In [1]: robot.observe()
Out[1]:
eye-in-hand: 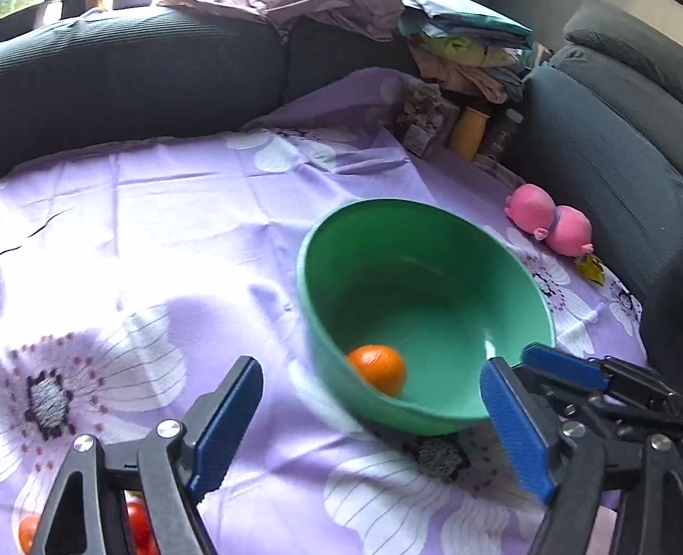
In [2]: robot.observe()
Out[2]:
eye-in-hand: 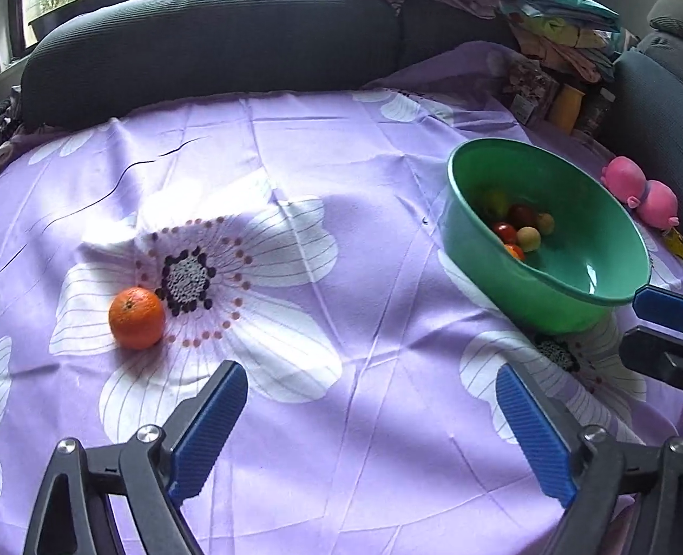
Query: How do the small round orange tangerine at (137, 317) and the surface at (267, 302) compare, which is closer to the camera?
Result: the small round orange tangerine at (137, 317)
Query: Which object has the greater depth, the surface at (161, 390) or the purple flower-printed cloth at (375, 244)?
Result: the purple flower-printed cloth at (375, 244)
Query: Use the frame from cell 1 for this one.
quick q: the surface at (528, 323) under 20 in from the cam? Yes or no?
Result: yes
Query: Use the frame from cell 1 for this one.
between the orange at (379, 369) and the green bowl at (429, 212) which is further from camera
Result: the green bowl
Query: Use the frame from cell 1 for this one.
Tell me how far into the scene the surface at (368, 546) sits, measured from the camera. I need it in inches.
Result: around 5.6 in
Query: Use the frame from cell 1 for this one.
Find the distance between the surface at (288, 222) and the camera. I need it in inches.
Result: around 12.9 in
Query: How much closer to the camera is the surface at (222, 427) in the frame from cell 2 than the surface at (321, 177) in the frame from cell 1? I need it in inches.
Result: 11.9 in
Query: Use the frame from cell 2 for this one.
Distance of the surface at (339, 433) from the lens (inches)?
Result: around 7.1 in
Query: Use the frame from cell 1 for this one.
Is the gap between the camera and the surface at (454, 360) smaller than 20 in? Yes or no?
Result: yes
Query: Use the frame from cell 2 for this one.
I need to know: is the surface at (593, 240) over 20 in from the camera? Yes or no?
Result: no
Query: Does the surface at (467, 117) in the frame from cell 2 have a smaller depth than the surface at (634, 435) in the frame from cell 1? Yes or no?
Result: no
